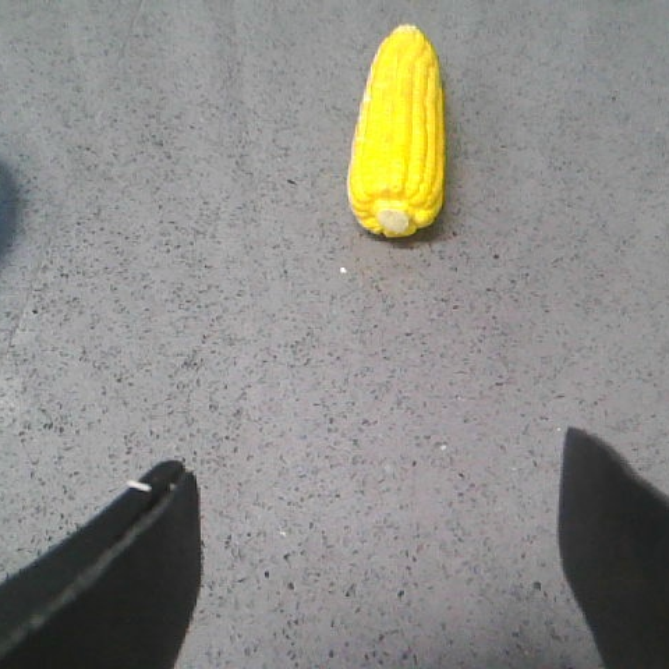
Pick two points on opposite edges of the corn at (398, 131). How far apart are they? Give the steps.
Physical span: about 4.9 cm
Opposite edges: (356, 131), (443, 131)
Apparent span = 443 - 356 = 87 px
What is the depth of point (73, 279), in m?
0.351
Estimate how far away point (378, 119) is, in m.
0.371
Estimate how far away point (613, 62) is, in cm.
48.8
